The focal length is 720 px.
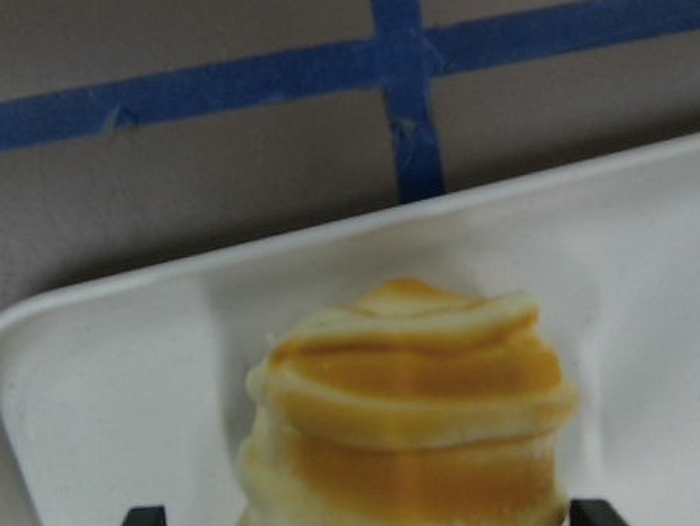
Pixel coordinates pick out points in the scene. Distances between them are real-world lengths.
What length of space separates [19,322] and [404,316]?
0.082 m

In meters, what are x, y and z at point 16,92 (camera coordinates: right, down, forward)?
(-0.069, -0.035, 0.147)

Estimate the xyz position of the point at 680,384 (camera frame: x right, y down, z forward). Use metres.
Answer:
(0.076, 0.028, 0.171)

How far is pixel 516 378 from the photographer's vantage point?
0.438 ft

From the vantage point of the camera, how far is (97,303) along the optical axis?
0.154 m

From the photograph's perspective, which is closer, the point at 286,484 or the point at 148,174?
the point at 286,484

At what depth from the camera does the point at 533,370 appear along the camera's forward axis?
13.6 cm

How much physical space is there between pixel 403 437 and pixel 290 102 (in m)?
0.072

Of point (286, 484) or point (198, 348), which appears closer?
point (286, 484)

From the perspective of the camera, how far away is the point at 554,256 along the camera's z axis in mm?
161

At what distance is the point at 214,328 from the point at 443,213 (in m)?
0.056

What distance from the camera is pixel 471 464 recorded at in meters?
0.130

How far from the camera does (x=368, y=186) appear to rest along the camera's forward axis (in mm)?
158

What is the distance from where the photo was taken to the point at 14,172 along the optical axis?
0.150 metres

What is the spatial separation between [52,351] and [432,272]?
0.281ft

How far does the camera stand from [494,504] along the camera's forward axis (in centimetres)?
13.2

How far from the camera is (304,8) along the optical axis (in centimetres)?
14.8

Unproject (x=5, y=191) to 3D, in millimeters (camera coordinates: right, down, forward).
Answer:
(-74, -15, 151)

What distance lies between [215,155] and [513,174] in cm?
6.5

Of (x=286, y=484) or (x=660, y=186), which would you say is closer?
(x=286, y=484)
